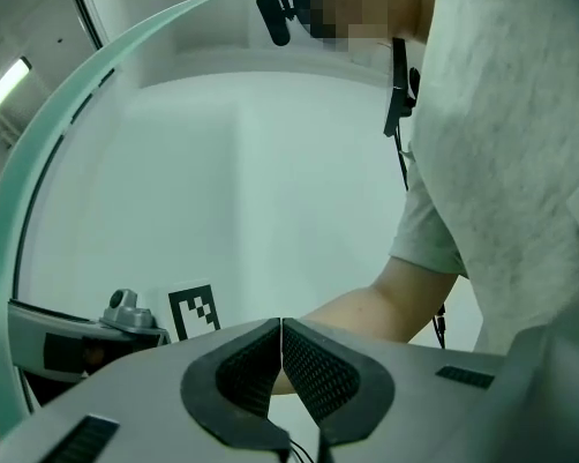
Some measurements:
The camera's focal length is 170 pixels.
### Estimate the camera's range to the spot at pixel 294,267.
around 62.0 centimetres

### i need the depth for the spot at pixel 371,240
around 67.6 centimetres

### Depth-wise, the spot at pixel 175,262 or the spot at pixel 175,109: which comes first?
the spot at pixel 175,262

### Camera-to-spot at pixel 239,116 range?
around 77.6 centimetres

